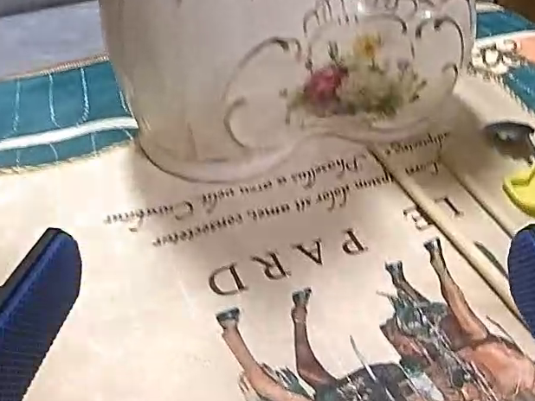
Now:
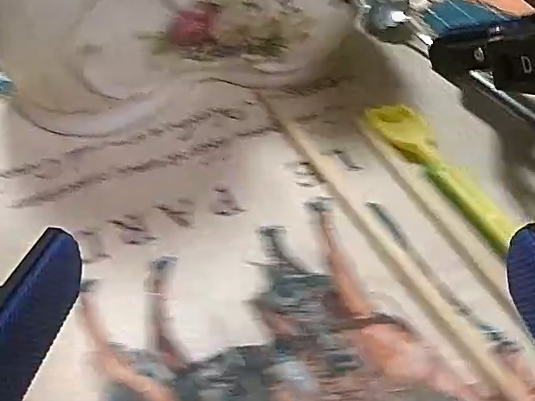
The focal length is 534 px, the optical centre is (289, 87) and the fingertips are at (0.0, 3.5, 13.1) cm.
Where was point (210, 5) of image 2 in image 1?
[340, 68]
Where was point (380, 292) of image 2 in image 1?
[489, 317]
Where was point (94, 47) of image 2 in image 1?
[243, 102]
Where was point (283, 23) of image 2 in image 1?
[400, 86]
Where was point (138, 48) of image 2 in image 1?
[280, 104]
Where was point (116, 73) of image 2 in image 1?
[255, 125]
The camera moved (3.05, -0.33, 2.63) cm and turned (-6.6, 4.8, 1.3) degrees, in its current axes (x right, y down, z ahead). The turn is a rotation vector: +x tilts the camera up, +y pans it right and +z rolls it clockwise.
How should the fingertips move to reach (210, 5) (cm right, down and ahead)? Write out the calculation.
In image 1: (340, 68)
Lens distortion: small
With the camera's turn undone = (340, 68) rotated by (6.6, -4.8, -1.3) degrees = (294, 5)
Parallax in x = 294 - 210 = 84 px
Pixels from centre = 294 - 289 = 5 px
Depth = (focal length * move right - pixels from centre * move ahead) / parallax = (534 * 3.05 - 5 * 2.63) / 84 = (1628.7 - 13.15) / 84 = 1615.55 / 84 = 19.2 cm
Right of the camera = (x - centre x) * depth / focal length = (210 - 289) * 19.2 / 534 = -2.8 cm
Down from the camera = (y - centre y) * depth / focal length = (5 - 87) * 19.2 / 534 = -2.9 cm
Offset = (right, down, depth) - fingertips = (-2.8, -2.9, 19.2) - (0.0, 3.5, 13.1) = (-2.8, -6.4, 6.1) cm
Would closing now pinch that exact spot? no
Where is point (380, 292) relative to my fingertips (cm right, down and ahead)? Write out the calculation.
In image 1: (489, 317)
Lens distortion: too large to triangulate
Depth: about 15.7 cm
Right of the camera: about 2.8 cm
Down from the camera: about 6.4 cm
Offset = (right, down, depth) - fingertips = (2.8, 6.4, 15.7) - (0.0, 3.5, 13.1) = (2.8, 2.9, 2.6) cm
Would closing now pinch that exact spot? no
